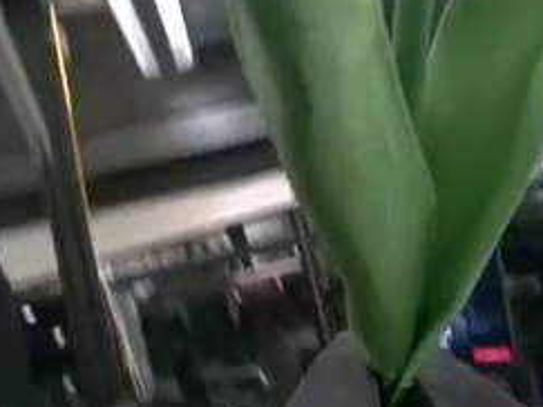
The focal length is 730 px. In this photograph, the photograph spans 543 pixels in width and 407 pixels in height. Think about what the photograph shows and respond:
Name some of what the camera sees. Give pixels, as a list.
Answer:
- green flower stem (414, 99)

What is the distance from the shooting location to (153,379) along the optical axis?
3746 mm

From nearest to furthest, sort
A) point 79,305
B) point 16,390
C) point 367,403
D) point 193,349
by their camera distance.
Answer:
1. point 367,403
2. point 79,305
3. point 16,390
4. point 193,349

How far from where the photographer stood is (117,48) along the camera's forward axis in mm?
3751

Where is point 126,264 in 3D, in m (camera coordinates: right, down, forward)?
(-0.743, 0.322, 3.805)

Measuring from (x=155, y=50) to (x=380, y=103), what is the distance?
2.548 metres

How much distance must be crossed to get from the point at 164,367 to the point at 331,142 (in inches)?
150.75

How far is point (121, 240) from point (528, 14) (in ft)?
12.266

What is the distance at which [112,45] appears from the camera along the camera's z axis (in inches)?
147.58

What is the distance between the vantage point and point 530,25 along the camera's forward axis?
92 millimetres

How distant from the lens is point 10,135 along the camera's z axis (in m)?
3.555

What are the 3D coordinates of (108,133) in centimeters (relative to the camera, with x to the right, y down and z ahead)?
(-80.1, -34.6, 368.0)

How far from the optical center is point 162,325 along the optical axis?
12.475 ft

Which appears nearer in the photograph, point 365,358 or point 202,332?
point 365,358

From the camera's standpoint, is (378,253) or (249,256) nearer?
(378,253)

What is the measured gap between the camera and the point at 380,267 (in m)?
0.089

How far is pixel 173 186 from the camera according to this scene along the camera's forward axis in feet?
12.525

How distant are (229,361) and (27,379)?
44.93 inches
